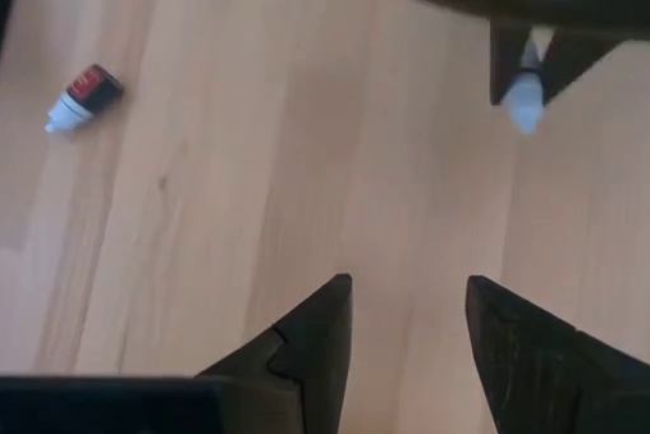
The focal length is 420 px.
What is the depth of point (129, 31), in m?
0.256
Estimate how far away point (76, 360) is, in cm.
22.7
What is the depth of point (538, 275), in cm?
23.3
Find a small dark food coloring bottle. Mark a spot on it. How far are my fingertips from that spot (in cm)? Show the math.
Where the fingertips would meet: pixel (406, 301), depth ≈ 10.9 cm
Small dark food coloring bottle: pixel (95, 90), depth ≈ 23.6 cm
Ahead = object depth - fingertip depth = 23.6 - 10.9 = 12.7 cm
Right of the fingertips ≈ -16.5 cm
Down from the fingertips ≈ -9.8 cm
Straight-line distance = √(ahead² + right² + down²) = √(12.7² + (-16.5)² + (-9.8)²) = 23.0 cm
